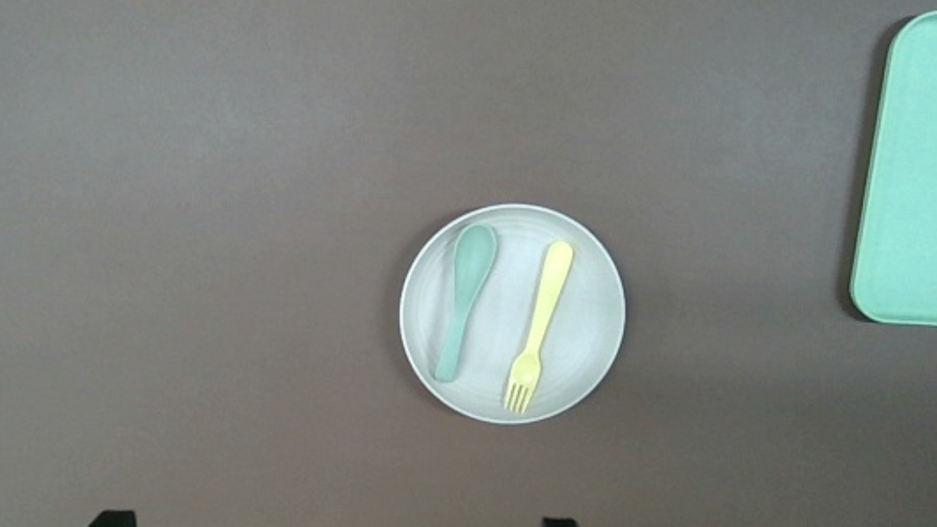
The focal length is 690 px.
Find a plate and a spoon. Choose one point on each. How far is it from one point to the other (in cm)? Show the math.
Plate: pixel (585, 330), depth ~ 62.5 cm
Spoon: pixel (476, 245), depth ~ 60.9 cm
Difference in the image plane ~ 12.8 cm
Depth difference = 62.5 - 60.9 = 1.6 cm
Total distance = sqrt(difference in the image plane**2 + depth difference**2) = sqrt(12.8**2 + 1.6**2) = 12.9 cm
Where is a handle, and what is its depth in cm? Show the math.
Location: (559, 256)
Edges: (527, 351), (563, 243)
Apparent size = sqrt((563 - 527)**2 + (351 - 243)**2) = 114 px
Real size ~ 10.3 cm
Depth = focal length * real size / apparent size = 690 * 10.3 / 114 = 62.3 cm
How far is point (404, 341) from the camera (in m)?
0.625
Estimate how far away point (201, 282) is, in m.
0.638
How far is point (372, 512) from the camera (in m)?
0.665
